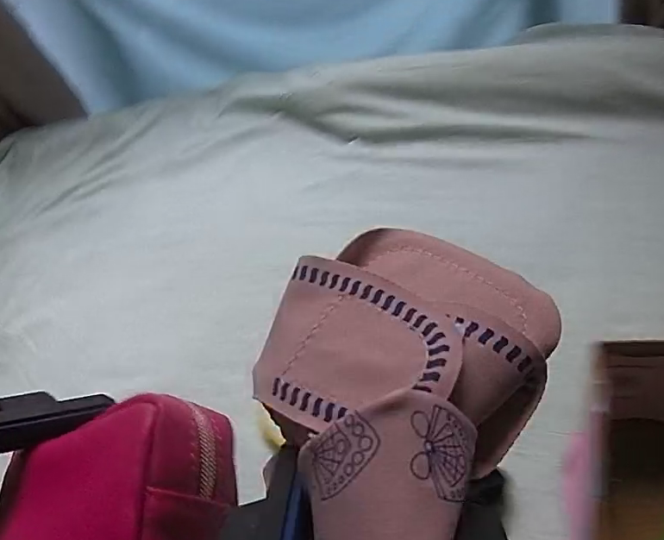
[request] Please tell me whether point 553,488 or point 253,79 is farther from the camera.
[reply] That would be point 253,79.
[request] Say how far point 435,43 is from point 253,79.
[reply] Roughly 37.7 cm.
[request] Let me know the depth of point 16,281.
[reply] Approximately 70.1 cm.
